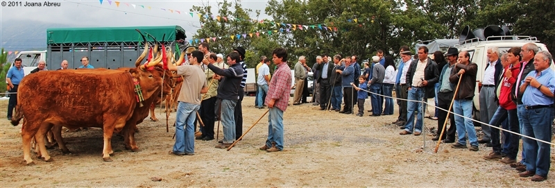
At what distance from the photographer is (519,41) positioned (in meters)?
10.7

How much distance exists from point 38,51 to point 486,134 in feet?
65.2

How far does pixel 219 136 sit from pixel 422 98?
4.30 m

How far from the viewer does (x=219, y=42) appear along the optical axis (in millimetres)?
35906

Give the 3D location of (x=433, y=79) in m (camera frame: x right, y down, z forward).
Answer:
(3.16, -0.29, 9.27)

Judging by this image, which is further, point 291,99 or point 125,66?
point 291,99

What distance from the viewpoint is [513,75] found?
262 inches

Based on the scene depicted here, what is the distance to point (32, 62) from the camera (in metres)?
21.4

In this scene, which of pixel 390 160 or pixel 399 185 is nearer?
pixel 399 185

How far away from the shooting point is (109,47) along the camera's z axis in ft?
53.5

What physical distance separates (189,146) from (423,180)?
3789mm

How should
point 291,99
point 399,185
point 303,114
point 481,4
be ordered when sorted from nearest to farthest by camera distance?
1. point 399,185
2. point 303,114
3. point 291,99
4. point 481,4

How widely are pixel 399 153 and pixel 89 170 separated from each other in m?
4.87

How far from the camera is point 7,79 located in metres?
12.6

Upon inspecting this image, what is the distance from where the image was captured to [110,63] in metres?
16.2

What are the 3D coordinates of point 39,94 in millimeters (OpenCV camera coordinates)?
(-3636, 11, 7031)

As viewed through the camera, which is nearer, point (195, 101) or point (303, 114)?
point (195, 101)

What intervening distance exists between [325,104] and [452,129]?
6.98m

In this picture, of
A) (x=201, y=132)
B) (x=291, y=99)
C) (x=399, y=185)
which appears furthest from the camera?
(x=291, y=99)

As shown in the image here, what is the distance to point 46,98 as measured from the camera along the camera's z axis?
7.06 meters

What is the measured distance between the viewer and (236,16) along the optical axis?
3681 cm

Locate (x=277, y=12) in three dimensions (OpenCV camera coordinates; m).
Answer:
(0.03, -6.37, 36.03)

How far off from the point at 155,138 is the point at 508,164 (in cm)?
656
